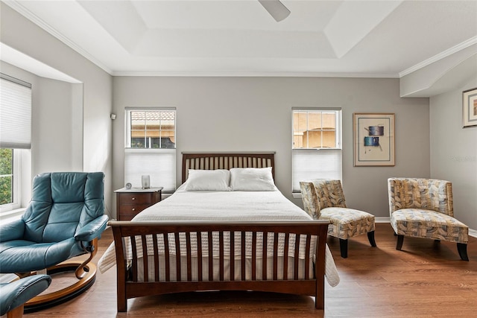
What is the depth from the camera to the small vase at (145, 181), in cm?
402.7
